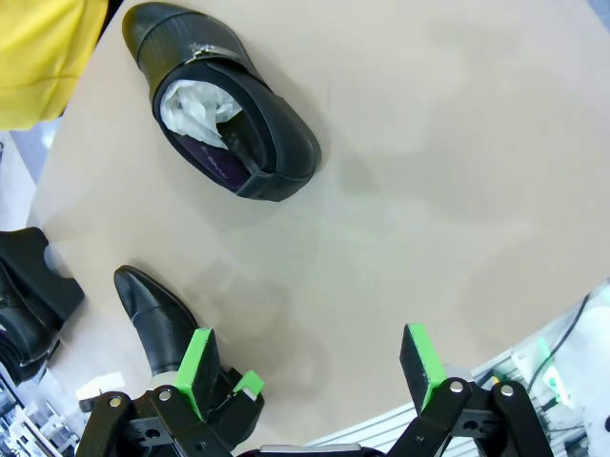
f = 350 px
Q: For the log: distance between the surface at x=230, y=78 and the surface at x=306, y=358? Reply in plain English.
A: Straight-line distance, the surface at x=230, y=78 to the surface at x=306, y=358: 310 mm.
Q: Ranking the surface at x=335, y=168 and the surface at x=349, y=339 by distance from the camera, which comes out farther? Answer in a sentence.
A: As for the surface at x=335, y=168 and the surface at x=349, y=339, the farther away is the surface at x=349, y=339.
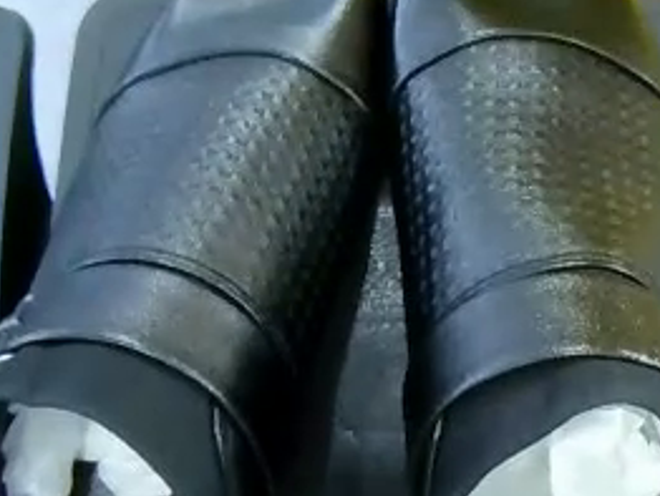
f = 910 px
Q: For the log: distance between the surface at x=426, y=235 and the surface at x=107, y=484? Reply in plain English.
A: Straight-line distance, the surface at x=426, y=235 to the surface at x=107, y=484: 105 mm.
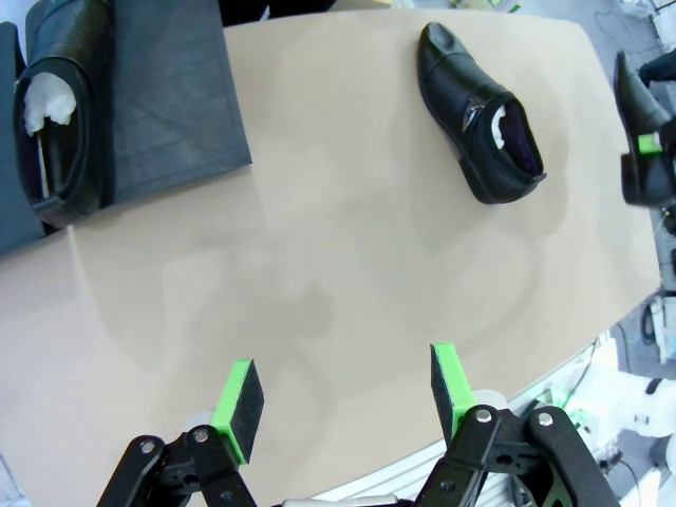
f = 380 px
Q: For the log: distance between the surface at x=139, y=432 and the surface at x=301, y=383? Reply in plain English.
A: Straight-line distance, the surface at x=139, y=432 to the surface at x=301, y=383: 205 mm.
